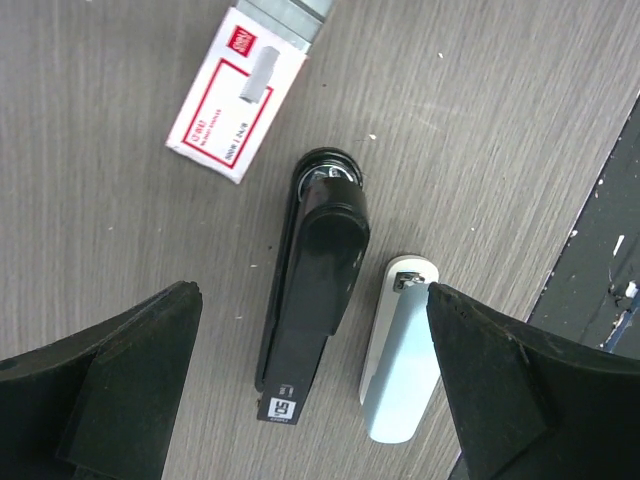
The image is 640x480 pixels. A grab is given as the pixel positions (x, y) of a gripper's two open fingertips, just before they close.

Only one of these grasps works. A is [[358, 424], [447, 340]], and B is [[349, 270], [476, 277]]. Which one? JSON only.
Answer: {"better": "A", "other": "off_balance"}

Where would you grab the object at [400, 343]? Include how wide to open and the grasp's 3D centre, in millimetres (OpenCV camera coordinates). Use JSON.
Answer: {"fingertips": [[356, 338], [437, 349]], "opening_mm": 49, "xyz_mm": [45, 59, 229]}

